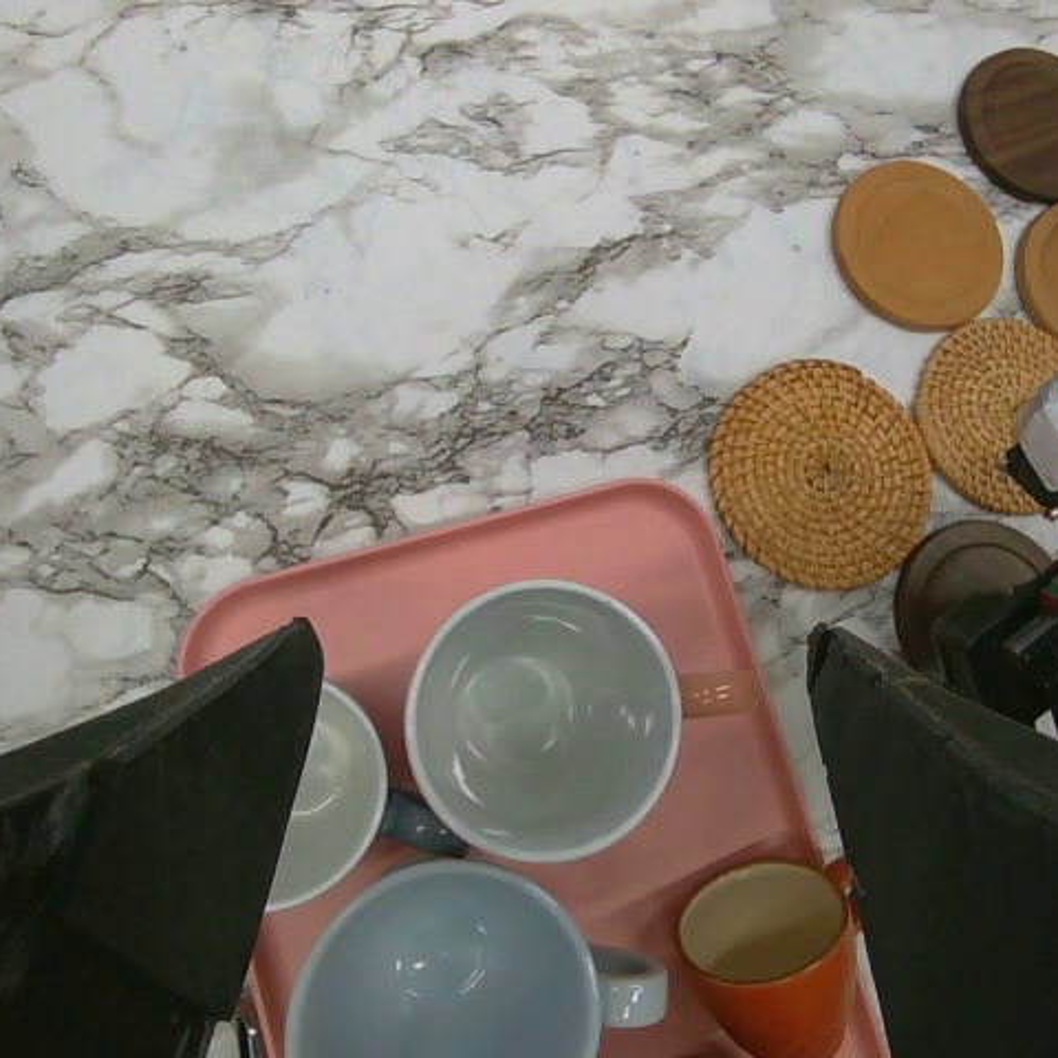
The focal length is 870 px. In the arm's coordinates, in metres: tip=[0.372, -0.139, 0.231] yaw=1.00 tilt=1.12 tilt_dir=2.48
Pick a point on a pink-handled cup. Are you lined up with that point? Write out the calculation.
Pink-handled cup: at (543, 717)
Spot straight below the gripper: (493, 702)
Offset right in the picture ≈ 0.018 m
Offset up in the picture ≈ -0.005 m
Picture right, in the arm's axes = (cos(yaw), sin(yaw)) = (cos(1.00), sin(1.00)) = (0.540, 0.841)
Picture up, in the arm's axes = (-sin(yaw), cos(yaw)) = (-0.841, 0.540)
Move = offset right × picture right + offset up × picture up = 0.018 × (0.540, 0.841) + (-0.005) × (-0.841, 0.540) = (0.014, 0.012) m
New position = tip + move = (0.372, -0.139) + (0.014, 0.012) = (0.386, -0.127) m
Length of the move = √(0.014² + 0.012²) = 0.018 m
Lined up (within 0.02 m)? 0.018 < 0.02, so yes
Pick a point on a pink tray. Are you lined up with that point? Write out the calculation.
Pink tray: at (616, 530)
Spot straight below the gripper: (493, 702)
Offset right in the picture ≈ 0.053 m
Offset up in the picture ≈ 0.075 m
Picture right, in the arm's axes = (cos(yaw), sin(yaw)) = (cos(1.00), sin(1.00)) = (0.540, 0.841)
Picture up, in the arm's axes = (-sin(yaw), cos(yaw)) = (-0.841, 0.540)
Move = offset right × picture right + offset up × picture up = 0.053 × (0.540, 0.841) + 0.075 × (-0.841, 0.540) = (-0.034, 0.085) m
New position = tip + move = (0.372, -0.139) + (-0.034, 0.085) = (0.338, -0.054) m
Length of the move = √((-0.034)² + 0.085²) = 0.092 m
Lined up (within 0.02 m)? 0.092 ≥ 0.02, so no
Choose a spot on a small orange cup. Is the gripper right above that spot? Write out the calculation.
Small orange cup: at (765, 948)
Spot straight below the gripper: (493, 702)
Offset right in the picture ≈ 0.102 m
Offset up in the picture ≈ -0.089 m
Picture right, in the arm's axes = (cos(yaw), sin(yaw)) = (cos(1.00), sin(1.00)) = (0.540, 0.841)
Picture up, in the arm's axes = (-sin(yaw), cos(yaw)) = (-0.841, 0.540)
Move = offset right × picture right + offset up × picture up = 0.102 × (0.540, 0.841) + (-0.089) × (-0.841, 0.540) = (0.130, 0.038) m
New position = tip + move = (0.372, -0.139) + (0.130, 0.038) = (0.502, -0.101) m
Length of the move = √(0.130² + 0.038²) = 0.135 m
Lined up (within 0.02 m)? 0.135 ≥ 0.02, so no
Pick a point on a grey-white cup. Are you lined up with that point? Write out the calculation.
Grey-white cup: at (336, 794)
Spot straight below the gripper: (493, 702)
Offset right in the picture ≈ -0.052 m
Offset up in the picture ≈ -0.031 m
Picture right, in the arm's axes = (cos(yaw), sin(yaw)) = (cos(1.00), sin(1.00)) = (0.540, 0.841)
Picture up, in the arm's axes = (-sin(yaw), cos(yaw)) = (-0.841, 0.540)
Move = offset right × picture right + offset up × picture up = -0.052 × (0.540, 0.841) + (-0.031) × (-0.841, 0.540) = (-0.002, -0.060) m
New position = tip + move = (0.372, -0.139) + (-0.002, -0.060) = (0.370, -0.199) m
Length of the move = √((-0.002)² + (-0.060)²) = 0.060 m
Lined up (within 0.02 m)? 0.060 ≥ 0.02, so no
